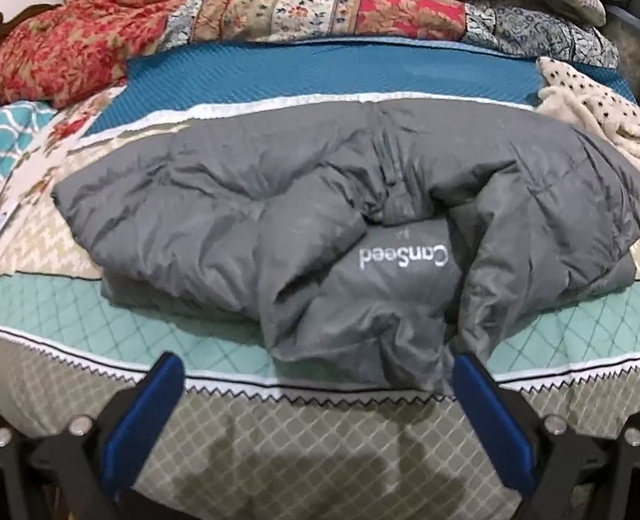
Operator: Of the two, the spot at (122, 35) and the grey puffer jacket at (344, 230), which one is farther back? Answer in a sentence.
Robot: Between the spot at (122, 35) and the grey puffer jacket at (344, 230), the greater distance from the camera belongs to the spot at (122, 35).
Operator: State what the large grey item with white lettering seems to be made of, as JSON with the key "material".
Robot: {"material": "padded synthetic fabric"}
Operator: Need the farther of the spot at (102, 287) and the spot at (314, 425) from the camera. Answer in a sentence.
Robot: Of the two, the spot at (102, 287) and the spot at (314, 425), the farther is the spot at (102, 287).
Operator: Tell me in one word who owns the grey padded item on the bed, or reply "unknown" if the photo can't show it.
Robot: Unknown
Operator: Please report the distance between the lens and the spot at (414, 254). Answer in cm. Answer in a sentence.
Robot: The depth at the spot at (414, 254) is 17.7 cm.
Operator: Is the spot at (147, 18) or the spot at (336, 380) the nearer one? Answer in a sentence.
Robot: Looking at the spot at (147, 18) and the spot at (336, 380), what sits nearer the lens is the spot at (336, 380).
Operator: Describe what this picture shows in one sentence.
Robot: A grey padded item with white lettering lies on a bed covered in layered patterned fabrics, with two blue-padded gripper fingers in the foreground.
